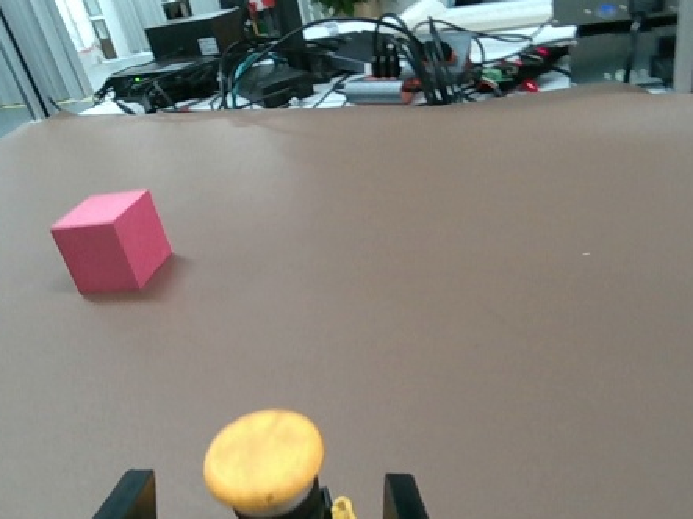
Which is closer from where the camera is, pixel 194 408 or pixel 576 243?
pixel 194 408

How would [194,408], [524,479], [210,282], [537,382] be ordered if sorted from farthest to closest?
[210,282] > [194,408] > [537,382] > [524,479]

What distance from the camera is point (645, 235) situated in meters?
0.39

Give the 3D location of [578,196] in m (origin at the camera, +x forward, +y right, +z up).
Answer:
(0.455, 0.168, 0.046)

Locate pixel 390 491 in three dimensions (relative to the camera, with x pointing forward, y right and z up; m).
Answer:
(0.145, 0.011, -0.056)

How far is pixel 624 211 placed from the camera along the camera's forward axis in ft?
1.38

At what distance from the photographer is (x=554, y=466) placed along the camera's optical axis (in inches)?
9.83

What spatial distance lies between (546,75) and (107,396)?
63.8 centimetres

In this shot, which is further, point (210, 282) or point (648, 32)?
point (648, 32)

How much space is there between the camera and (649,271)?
356 millimetres

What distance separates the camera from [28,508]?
28.1cm

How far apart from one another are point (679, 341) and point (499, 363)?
0.279 feet

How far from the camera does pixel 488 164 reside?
0.54 m

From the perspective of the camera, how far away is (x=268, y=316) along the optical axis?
39.3 cm

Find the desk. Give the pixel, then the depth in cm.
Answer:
(552, 304), 34.7 cm

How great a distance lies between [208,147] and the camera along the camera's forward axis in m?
0.78

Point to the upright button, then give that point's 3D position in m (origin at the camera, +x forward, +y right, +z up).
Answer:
(276, 508), at (0.168, -0.020, -0.071)

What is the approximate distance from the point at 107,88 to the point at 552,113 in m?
1.01

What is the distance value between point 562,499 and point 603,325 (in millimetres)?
116
